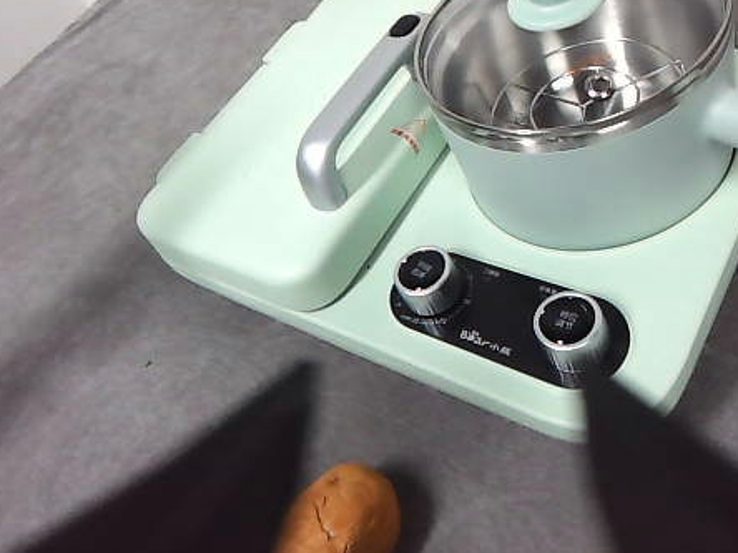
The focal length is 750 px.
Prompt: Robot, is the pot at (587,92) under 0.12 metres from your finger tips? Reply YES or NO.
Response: NO

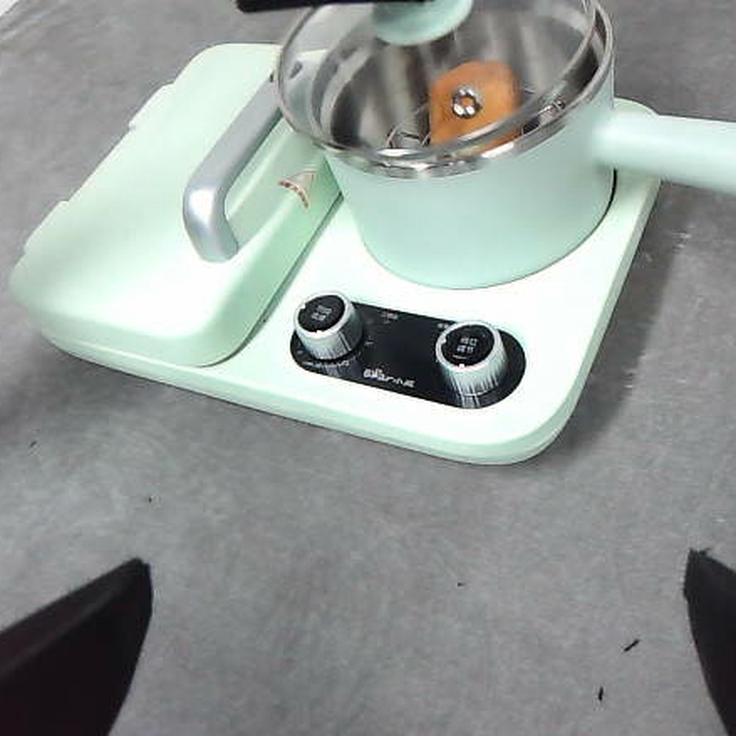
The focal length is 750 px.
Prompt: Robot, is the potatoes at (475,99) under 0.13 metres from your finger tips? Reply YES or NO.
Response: NO

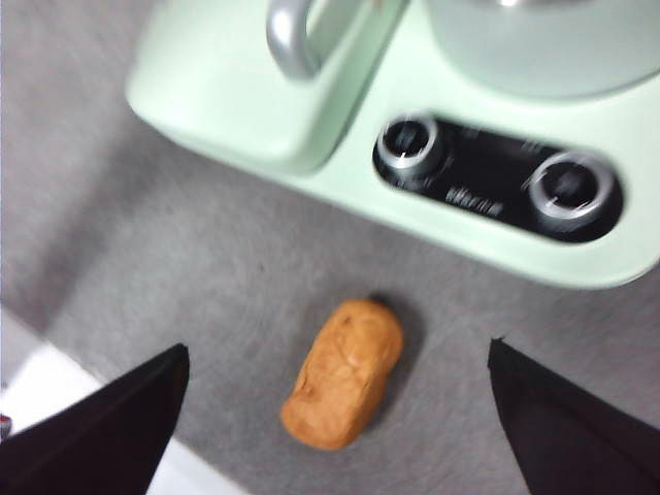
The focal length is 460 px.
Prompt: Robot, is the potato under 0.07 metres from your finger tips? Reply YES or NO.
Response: NO

